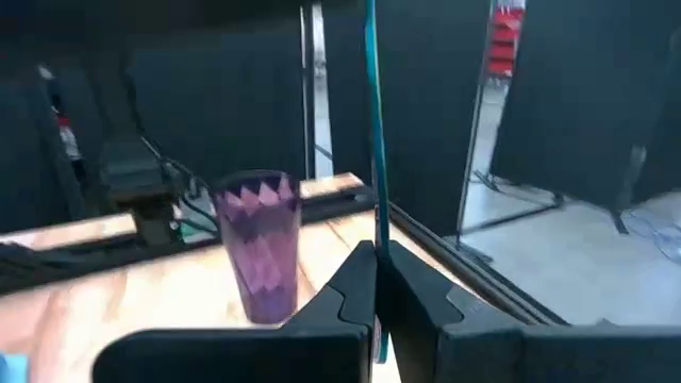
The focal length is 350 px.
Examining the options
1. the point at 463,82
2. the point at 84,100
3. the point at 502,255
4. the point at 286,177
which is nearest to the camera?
the point at 286,177

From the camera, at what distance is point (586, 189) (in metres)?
2.407

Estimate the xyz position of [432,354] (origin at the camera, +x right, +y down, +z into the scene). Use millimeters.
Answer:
(16, 29, 61)

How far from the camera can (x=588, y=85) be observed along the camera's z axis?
2.205 m

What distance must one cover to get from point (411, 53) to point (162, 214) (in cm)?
122.8

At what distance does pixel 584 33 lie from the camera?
214.4 cm

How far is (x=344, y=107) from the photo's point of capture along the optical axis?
1.380 m

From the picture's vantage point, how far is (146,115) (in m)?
1.125

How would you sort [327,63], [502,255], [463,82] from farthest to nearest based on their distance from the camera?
[502,255] > [463,82] > [327,63]

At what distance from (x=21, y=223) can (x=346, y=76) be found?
46.29 inches

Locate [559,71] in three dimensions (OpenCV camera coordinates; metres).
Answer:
(1.476, -0.823, 2.313)

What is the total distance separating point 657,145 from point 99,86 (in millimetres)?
2941

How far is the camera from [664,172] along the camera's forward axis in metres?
2.414

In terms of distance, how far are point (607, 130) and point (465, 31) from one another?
142.2 cm

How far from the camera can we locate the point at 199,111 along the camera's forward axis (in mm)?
1184

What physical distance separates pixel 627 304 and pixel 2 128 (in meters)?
2.450

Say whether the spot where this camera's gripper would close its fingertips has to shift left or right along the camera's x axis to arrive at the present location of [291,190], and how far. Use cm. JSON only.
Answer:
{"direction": "left", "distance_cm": 6.4}

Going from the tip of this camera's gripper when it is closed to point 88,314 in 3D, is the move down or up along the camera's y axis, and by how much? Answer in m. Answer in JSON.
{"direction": "down", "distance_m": 0.126}

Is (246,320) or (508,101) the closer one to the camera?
(246,320)

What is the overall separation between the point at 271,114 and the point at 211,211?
779mm

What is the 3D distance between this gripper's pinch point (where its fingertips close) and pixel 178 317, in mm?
380

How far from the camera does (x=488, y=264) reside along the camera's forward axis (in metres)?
1.861

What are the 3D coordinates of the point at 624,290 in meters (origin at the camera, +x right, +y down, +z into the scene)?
(1.376, 0.475, 1.659)

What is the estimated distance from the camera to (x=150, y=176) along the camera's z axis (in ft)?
1.471

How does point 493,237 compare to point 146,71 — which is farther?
point 493,237

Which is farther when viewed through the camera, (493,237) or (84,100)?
(493,237)

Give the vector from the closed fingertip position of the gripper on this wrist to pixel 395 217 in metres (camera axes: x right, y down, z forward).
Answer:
(0.083, 0.024, 0.491)
